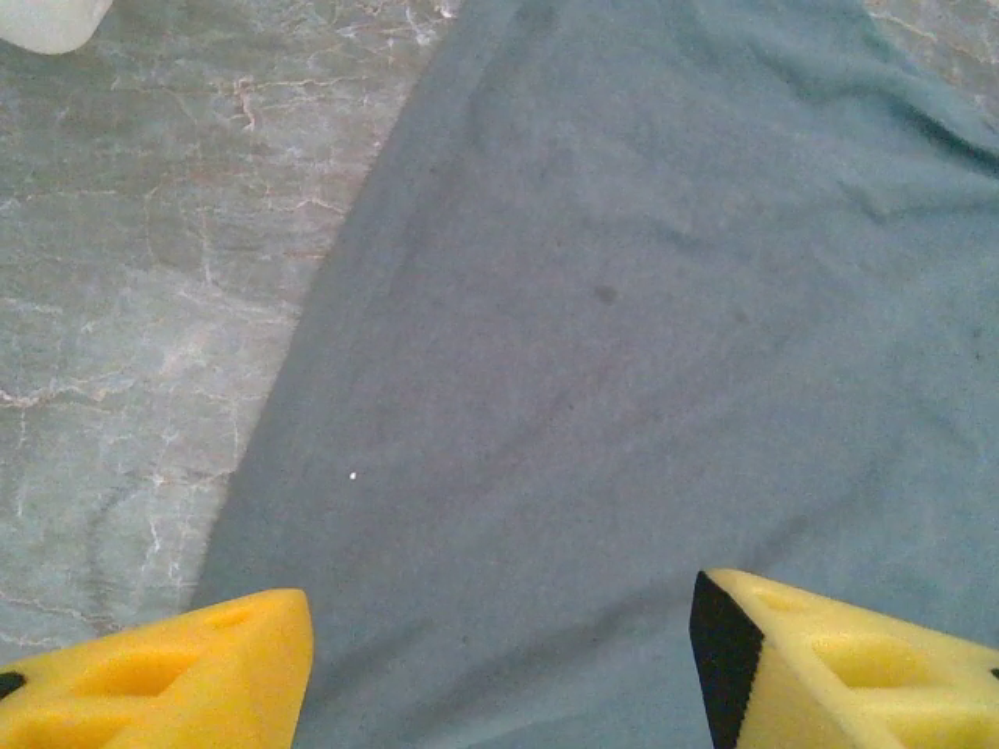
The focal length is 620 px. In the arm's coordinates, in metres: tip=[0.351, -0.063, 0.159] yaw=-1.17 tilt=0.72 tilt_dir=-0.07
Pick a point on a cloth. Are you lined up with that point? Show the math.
Cloth: at (650, 320)
Spot straight below the gripper: (360, 535)
Offset right in the image ≈ 0.130 m
Offset up in the image ≈ 0.092 m
Image right, in the arm's axes = (cos(yaw), sin(yaw)) = (cos(-1.17), sin(-1.17)) = (0.390, -0.921)
Image up, in the arm's axes = (-sin(yaw), cos(yaw)) = (0.921, 0.390)
Move = offset right × image right + offset up × image up = 0.130 × (0.390, -0.921) + 0.092 × (0.921, 0.390) = (0.135, -0.084) m
New position = tip + move = (0.351, -0.063) + (0.135, -0.084) = (0.486, -0.147) m
Distance to move = √(0.135² + (-0.084)²) = 0.159 m
Lined up (within 0.02 m)? 0.159 ≥ 0.02, so no
